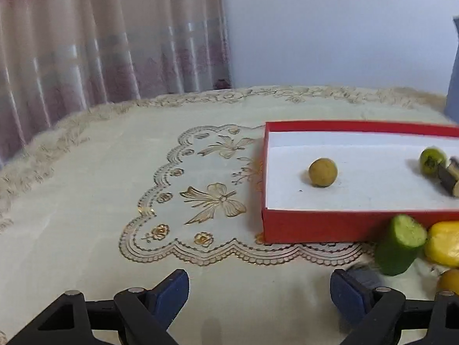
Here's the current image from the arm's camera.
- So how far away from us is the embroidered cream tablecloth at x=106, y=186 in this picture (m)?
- 0.323 metres
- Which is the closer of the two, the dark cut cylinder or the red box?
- the red box
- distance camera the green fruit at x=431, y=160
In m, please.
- 0.287 metres
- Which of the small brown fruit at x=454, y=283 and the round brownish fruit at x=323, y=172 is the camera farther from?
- the round brownish fruit
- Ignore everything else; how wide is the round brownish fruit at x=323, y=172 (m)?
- 0.030 metres
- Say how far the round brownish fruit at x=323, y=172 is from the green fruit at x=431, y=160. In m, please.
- 0.134 metres
